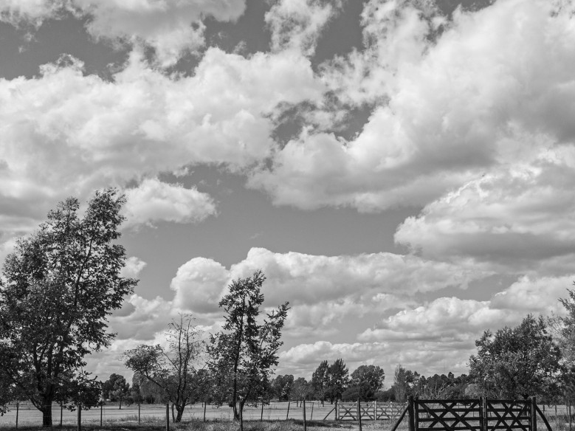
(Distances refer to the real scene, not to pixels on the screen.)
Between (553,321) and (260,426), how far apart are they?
30.1 metres

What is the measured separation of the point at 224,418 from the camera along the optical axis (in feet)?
141

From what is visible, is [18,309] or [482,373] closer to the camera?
[18,309]

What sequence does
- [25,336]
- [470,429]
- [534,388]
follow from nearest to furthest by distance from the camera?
1. [470,429]
2. [25,336]
3. [534,388]

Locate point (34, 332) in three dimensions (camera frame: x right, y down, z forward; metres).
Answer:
(-13.92, 6.50, 37.12)

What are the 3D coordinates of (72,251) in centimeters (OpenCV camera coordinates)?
(-1300, 221, 4087)

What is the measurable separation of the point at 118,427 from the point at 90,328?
19.9ft

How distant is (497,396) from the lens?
161 ft

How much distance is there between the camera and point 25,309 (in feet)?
123

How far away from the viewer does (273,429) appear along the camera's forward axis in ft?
113

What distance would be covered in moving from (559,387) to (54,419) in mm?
41920

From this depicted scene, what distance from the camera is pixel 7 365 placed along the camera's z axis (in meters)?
37.5

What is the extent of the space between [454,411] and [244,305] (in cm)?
2113

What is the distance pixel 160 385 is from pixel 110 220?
11572 millimetres

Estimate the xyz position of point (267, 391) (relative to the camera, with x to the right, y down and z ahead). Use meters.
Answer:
(-1.28, 11.57, 42.65)

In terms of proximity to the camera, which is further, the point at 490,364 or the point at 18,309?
the point at 490,364

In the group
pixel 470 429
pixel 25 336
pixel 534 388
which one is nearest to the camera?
pixel 470 429

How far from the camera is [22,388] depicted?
37.3 metres

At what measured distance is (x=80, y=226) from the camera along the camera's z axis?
136 ft

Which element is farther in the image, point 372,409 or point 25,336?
point 372,409

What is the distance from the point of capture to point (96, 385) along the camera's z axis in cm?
3847

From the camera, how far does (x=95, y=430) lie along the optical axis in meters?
35.8

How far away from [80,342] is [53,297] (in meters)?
3.41
